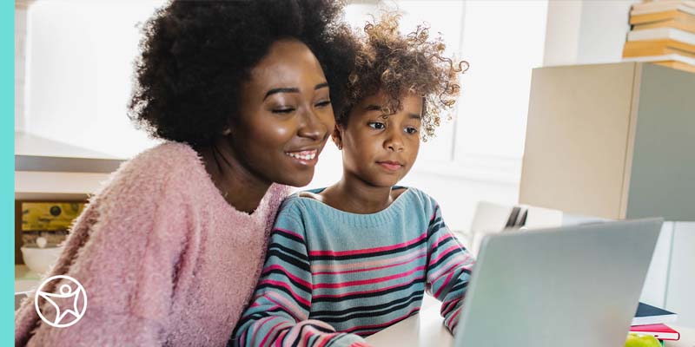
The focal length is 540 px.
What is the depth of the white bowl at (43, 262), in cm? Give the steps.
Edges: (21, 250), (60, 250)
Real span ≈ 7.9 cm
Span in pixels = 60 − 21 = 39 px
Depth = focal length × real span ÷ span in pixels = 540 × 7.9 ÷ 39 = 109.4 cm
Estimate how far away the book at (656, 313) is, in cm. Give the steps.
Edges: (636, 309), (674, 321)
Real span ≈ 8.4 cm
Span in pixels = √((674 − 636)² + (321 − 309)²) = 40 px
Depth = focal length × real span ÷ span in pixels = 540 × 8.4 ÷ 40 = 113.4 cm
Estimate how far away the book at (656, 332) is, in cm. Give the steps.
Edges: (630, 331), (679, 332)
Real span ≈ 10.0 cm
Span in pixels = √((679 − 630)² + (332 − 331)²) = 49 px
Depth = focal length × real span ÷ span in pixels = 540 × 10.0 ÷ 49 = 110.2 cm
